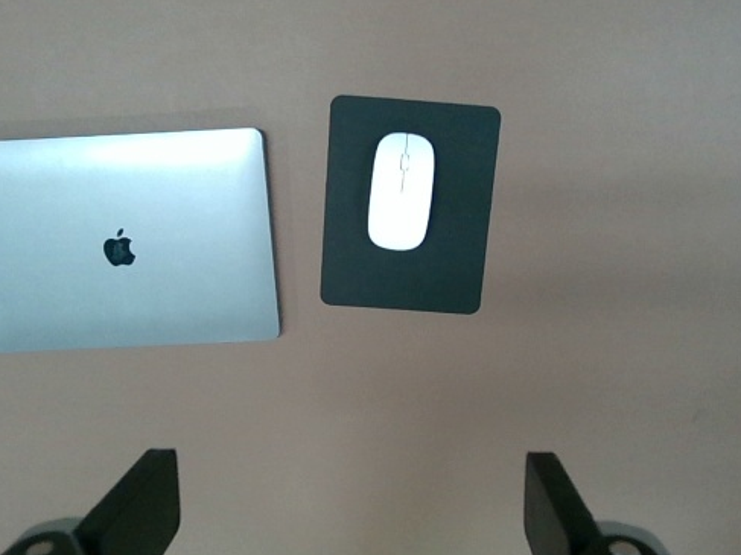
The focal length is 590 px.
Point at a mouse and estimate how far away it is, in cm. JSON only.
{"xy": [399, 189], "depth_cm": 56.0}
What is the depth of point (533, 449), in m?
0.65
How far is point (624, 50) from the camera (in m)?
0.56
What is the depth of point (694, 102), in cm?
57.4
